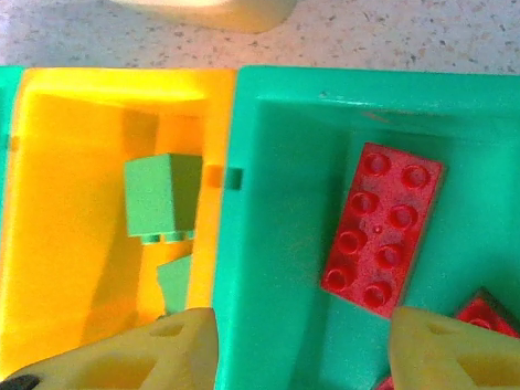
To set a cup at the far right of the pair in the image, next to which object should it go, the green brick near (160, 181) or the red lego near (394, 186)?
the red lego
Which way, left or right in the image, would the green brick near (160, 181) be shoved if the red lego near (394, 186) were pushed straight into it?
left
